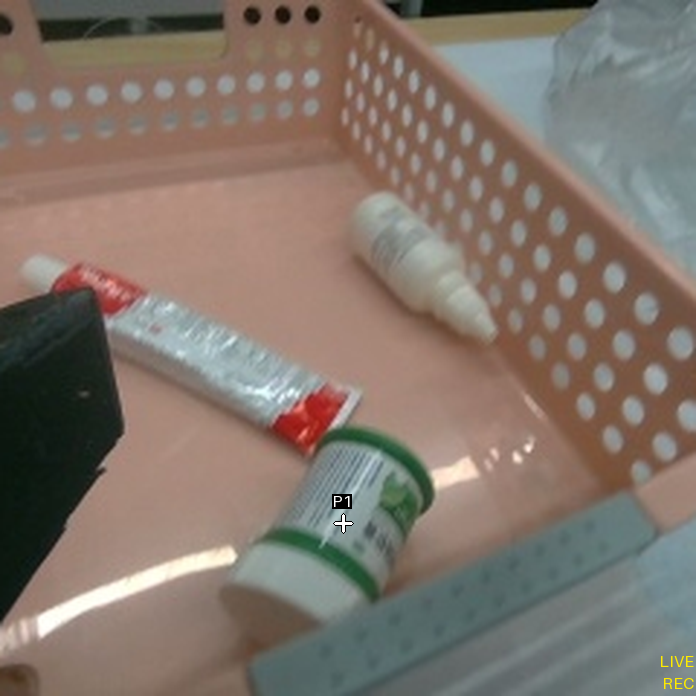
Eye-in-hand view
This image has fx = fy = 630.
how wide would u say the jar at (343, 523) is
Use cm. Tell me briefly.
The jar at (343, 523) measures 3.2 centimeters across.
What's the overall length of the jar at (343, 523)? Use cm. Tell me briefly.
The true length of the jar at (343, 523), not its pixel size, is 6.3 centimeters.
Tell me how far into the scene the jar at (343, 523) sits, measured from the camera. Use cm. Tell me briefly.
Along the camera's viewing axis, the jar at (343, 523) is 16.2 centimeters out.
